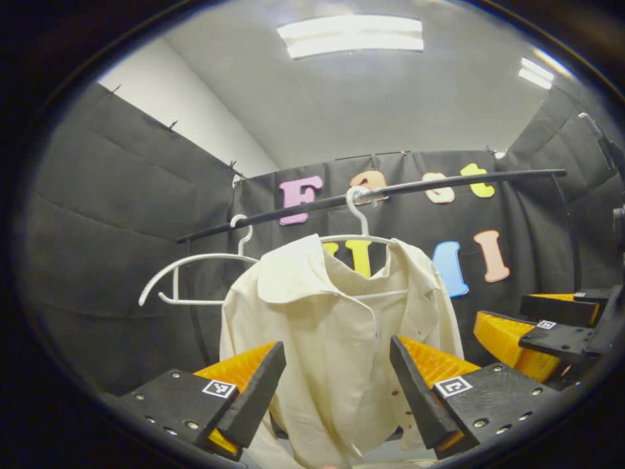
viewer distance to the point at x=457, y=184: 29.1 cm
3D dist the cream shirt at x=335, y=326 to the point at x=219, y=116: 201.8 cm
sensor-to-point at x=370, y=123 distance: 190.2 cm
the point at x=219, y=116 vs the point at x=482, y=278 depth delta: 78.3 cm
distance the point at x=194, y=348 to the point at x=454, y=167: 173.9 cm
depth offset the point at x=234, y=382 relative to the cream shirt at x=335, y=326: -14.2 cm
